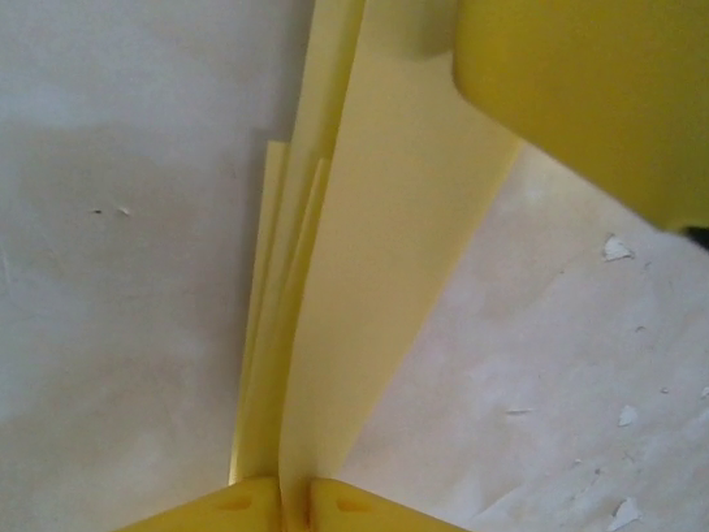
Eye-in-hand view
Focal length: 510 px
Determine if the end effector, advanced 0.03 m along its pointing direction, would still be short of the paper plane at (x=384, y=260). no
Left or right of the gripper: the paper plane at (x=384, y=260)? right
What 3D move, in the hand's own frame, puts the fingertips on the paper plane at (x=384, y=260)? right by 0.015 m; up by 0.042 m; forward by 0.014 m
